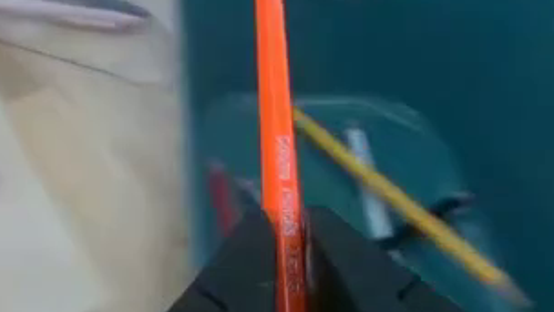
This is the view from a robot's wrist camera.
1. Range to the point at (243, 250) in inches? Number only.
3.4
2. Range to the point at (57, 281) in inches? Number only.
10.7
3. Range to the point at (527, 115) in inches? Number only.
12.2
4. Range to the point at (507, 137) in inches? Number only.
12.6
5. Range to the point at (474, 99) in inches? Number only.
13.6
